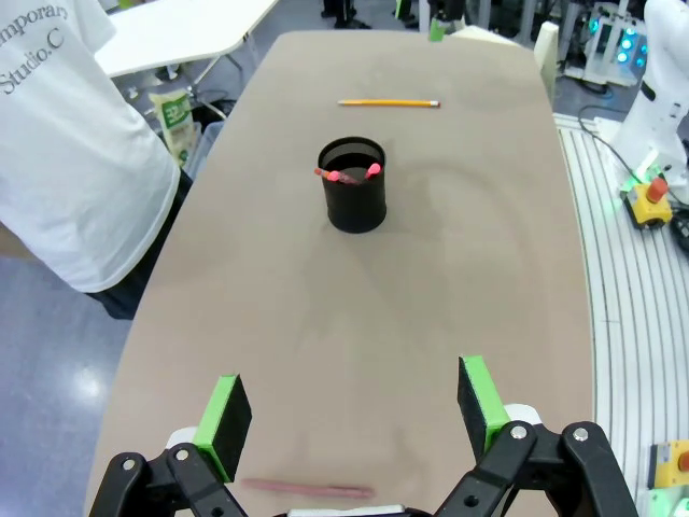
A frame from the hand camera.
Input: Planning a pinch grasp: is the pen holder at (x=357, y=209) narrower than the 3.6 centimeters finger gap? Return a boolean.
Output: false
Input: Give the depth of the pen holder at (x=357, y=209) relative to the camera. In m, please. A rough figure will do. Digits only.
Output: 0.48
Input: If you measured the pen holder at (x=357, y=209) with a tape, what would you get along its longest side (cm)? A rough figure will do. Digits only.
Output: 13
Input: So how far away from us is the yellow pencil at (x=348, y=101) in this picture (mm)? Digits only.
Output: 661
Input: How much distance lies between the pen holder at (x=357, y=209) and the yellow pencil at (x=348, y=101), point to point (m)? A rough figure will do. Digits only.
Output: 0.29
